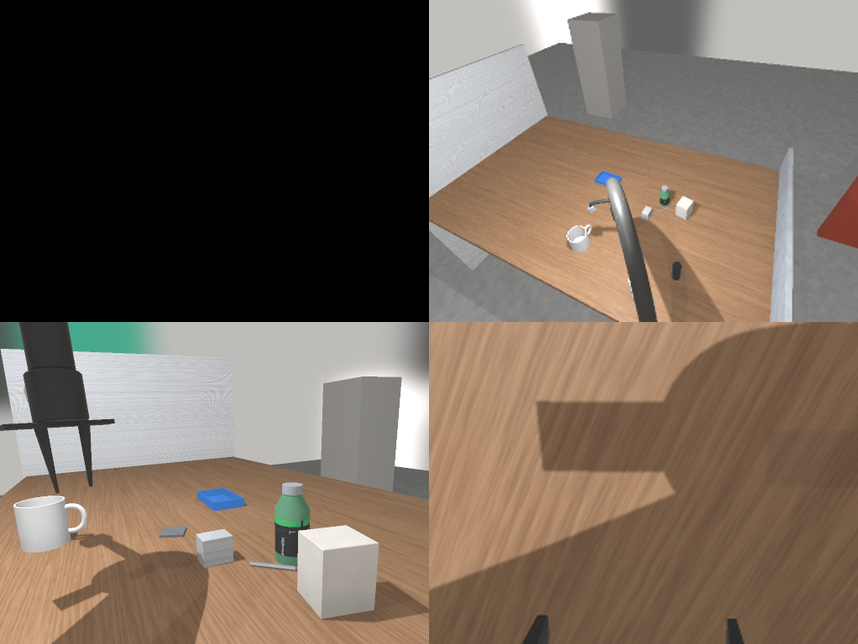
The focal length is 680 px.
As seen in the photo, which lies farther from the camera: the surface at column 515, row 592 or the surface at column 522, row 427? Format: JSON
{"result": "surface at column 515, row 592"}
What's the additional depth of the surface at column 657, row 581 compared with the surface at column 697, row 357? Give it in millimetres. Format: JSON
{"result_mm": 55}
Next, the distance between the surface at column 515, row 592 and the surface at column 657, row 581. Give it in millimetres. Format: JSON
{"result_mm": 69}
